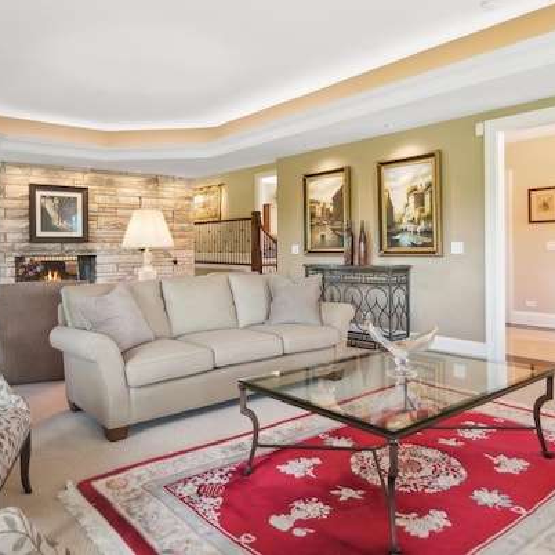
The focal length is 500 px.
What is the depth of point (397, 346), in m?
2.572
